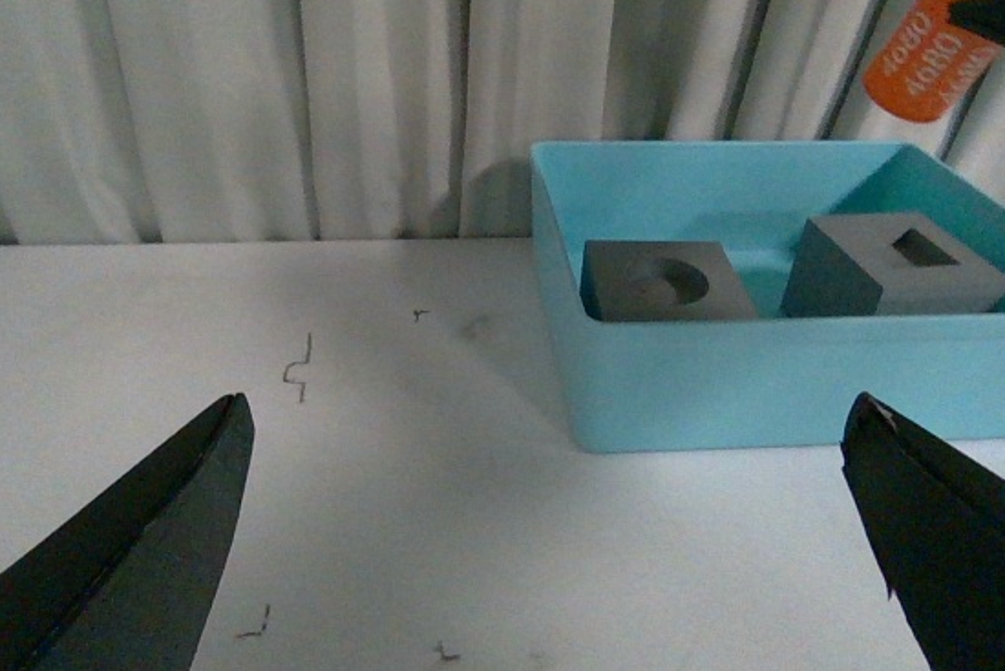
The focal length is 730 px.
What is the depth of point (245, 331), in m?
0.530
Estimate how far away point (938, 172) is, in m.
0.545
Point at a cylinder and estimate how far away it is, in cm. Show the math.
Pixel: (940, 30)
Edges: (914, 0), (992, 57)
Size in the image = sqrt((992 - 914)^2 + (57 - 0)^2) = 97 px
Physical size ≈ 3.7 cm
Distance = focal length * physical size / size in the image = 730 * 3.7 / 97 = 27.8 cm
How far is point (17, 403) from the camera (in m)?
0.467
